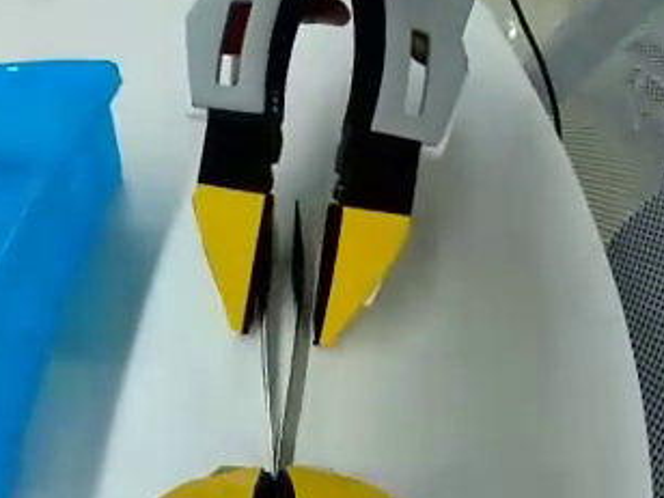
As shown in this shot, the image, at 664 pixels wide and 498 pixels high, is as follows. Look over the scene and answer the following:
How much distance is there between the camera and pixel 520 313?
172mm

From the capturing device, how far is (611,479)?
0.133m

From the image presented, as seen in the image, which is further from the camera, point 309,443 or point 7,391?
point 309,443

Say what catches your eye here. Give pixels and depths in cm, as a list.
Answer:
- tweezers [283, 369]: 14.3 cm

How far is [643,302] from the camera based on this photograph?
0.208 meters

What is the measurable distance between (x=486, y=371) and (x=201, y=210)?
4.42 inches

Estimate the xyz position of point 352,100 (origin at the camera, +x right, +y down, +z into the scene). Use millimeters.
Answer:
(7, -44, 129)

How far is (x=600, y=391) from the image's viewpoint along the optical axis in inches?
6.15

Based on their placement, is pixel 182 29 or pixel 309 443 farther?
pixel 182 29

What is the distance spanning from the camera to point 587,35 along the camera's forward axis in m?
0.280

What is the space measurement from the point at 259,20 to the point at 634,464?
0.207 metres

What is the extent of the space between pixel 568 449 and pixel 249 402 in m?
0.116

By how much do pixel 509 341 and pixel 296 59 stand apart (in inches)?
7.94

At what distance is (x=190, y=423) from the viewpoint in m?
0.126

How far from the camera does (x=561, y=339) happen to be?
0.168 meters

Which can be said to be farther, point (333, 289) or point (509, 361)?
point (509, 361)

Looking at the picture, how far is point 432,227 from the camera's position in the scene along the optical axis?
0.193 m

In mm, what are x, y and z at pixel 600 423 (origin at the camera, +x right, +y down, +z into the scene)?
(108, 66, 147)
